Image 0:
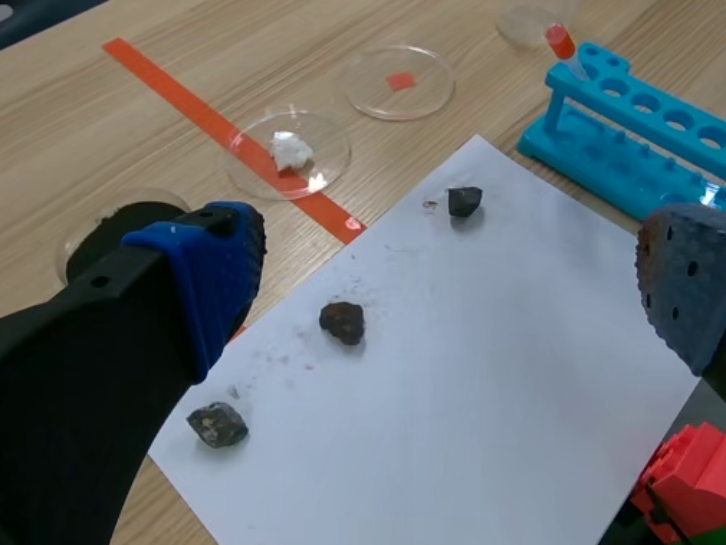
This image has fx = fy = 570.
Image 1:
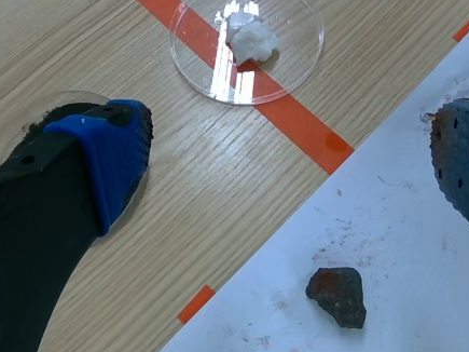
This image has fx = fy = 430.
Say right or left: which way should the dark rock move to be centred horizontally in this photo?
left
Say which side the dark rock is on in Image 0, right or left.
left
